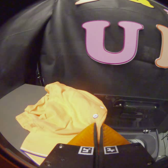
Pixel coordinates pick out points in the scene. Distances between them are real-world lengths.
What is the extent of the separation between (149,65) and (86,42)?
34.8cm

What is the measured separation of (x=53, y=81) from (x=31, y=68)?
0.619 feet

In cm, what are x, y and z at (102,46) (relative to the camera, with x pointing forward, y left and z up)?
(37.0, -8.0, 21.2)

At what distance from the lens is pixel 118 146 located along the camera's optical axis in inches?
2.17

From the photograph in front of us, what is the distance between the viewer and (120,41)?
0.32m

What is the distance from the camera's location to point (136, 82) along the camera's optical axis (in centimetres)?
38.3

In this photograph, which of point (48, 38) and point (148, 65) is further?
point (48, 38)

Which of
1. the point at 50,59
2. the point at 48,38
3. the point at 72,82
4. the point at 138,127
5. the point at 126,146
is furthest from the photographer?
the point at 72,82

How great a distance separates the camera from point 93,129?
109mm

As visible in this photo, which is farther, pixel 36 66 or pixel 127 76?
pixel 36 66

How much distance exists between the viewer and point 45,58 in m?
0.46

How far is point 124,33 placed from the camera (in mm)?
295

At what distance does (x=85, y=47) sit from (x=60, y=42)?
15.5 centimetres

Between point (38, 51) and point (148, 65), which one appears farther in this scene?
point (38, 51)

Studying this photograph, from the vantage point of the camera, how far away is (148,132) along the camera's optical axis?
0.26 meters

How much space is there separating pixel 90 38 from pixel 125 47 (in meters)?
0.18

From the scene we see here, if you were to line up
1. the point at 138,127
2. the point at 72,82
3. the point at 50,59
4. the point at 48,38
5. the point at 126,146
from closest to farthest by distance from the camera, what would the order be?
the point at 126,146 < the point at 138,127 < the point at 48,38 < the point at 50,59 < the point at 72,82

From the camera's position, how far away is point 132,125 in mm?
321

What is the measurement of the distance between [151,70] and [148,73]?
2.4 centimetres

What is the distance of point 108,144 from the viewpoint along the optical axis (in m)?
0.07

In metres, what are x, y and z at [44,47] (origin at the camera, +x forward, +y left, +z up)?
(0.417, 0.242, 0.250)

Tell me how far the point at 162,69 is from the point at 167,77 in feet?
0.24

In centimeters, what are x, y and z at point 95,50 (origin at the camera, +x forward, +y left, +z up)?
(39.2, -5.2, 19.4)
